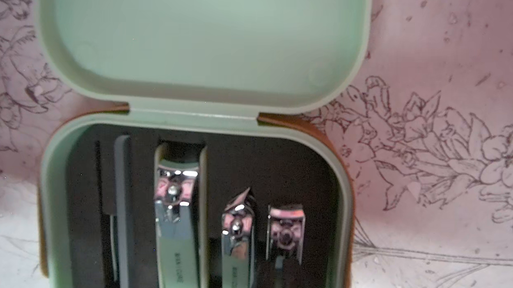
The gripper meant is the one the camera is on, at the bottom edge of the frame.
Is the large clipper near [180, 262] left or right of the gripper, and by how much? I need it in millimetres.
left 37
Is the medium clipper near [236, 252] left or right of the gripper, and by how much? I need it in millimetres.
left 16
Is the open mint-green case near [58, 221] left or right of the gripper, and by how much? I need it in millimetres.
left 83
Is the small clipper near [285, 226] left or right of the gripper, and by how much? I need it in millimetres.
right 2
Is the dark file near [124, 239] left or right of the gripper, and by how much? I need it in millimetres.
left 59
